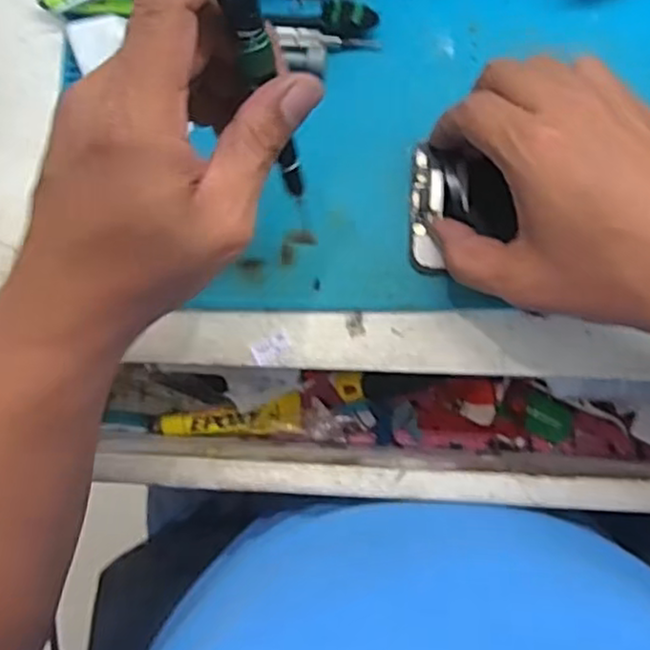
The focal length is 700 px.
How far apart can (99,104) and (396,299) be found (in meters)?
0.182

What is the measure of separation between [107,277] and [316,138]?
0.155m

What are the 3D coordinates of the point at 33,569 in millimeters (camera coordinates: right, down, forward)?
(-127, 104, 328)

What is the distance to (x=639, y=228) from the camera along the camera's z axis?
25.7cm

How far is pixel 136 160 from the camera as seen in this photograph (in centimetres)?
23.3

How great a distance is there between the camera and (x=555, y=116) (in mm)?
269

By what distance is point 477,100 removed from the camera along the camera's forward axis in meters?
0.300

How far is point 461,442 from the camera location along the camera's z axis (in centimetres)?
45.8

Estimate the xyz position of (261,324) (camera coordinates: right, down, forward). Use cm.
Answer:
(-3.2, -0.4, 37.1)

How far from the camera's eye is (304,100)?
261 mm

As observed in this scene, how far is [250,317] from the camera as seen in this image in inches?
14.62

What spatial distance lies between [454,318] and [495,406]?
117 millimetres

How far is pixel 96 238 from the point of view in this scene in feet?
0.813

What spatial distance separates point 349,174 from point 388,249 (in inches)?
1.80

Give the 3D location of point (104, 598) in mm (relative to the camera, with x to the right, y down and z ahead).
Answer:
(-166, 203, 567)

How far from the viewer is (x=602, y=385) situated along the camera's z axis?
41.2cm
